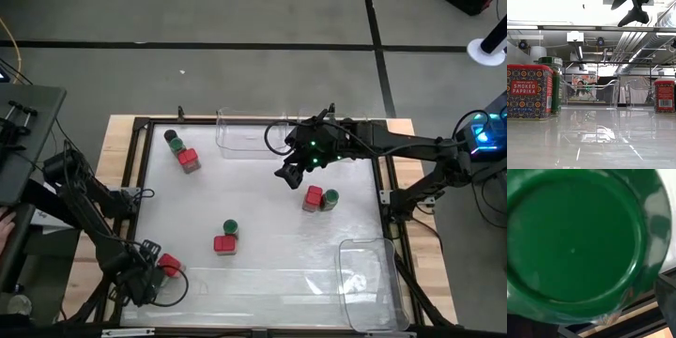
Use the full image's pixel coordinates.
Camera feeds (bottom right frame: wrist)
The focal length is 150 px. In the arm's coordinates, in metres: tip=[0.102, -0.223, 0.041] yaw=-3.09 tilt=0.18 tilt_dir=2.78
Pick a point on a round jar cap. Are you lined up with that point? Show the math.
Round jar cap: pixel (565, 249)
Going straight down, the gripper lands at: (599, 251)
Offset right in the image ≈ -0.028 m
Offset up in the image ≈ 0.042 m
Image right, in the arm's axes = (cos(yaw), sin(yaw)) = (cos(-3.09), sin(-3.09)) = (-0.999, -0.052)
Image up, in the arm's axes = (-sin(yaw), cos(yaw)) = (0.052, -0.999)
Move = offset right × image right + offset up × image up = -0.028 × (-0.999, -0.052) + 0.042 × (0.052, -0.999) = (0.030, -0.041) m
Goal = tip + move = (0.102, -0.223) + (0.030, -0.041) = (0.132, -0.264) m
Distance to move = √(0.030² + (-0.041)²) = 0.051 m
Lined up (within 0.02 m)? 0.051 ≥ 0.02, so no
